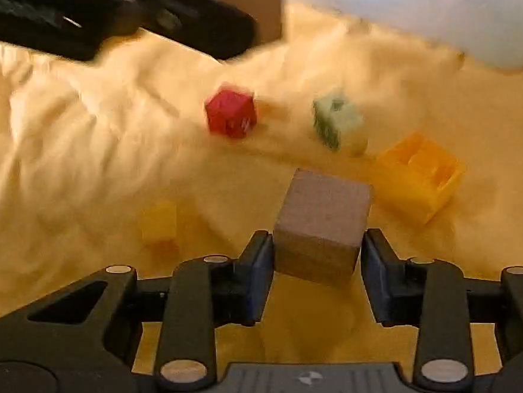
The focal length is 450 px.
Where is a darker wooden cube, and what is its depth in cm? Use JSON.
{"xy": [322, 234], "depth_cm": 13.1}
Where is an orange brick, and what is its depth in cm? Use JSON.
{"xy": [419, 176], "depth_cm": 18.2}
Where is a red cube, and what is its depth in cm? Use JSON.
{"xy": [232, 111], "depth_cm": 22.2}
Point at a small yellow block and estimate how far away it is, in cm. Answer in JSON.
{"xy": [159, 223], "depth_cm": 18.3}
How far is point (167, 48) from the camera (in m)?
0.28
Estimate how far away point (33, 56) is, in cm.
28.7
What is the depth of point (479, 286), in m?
0.09
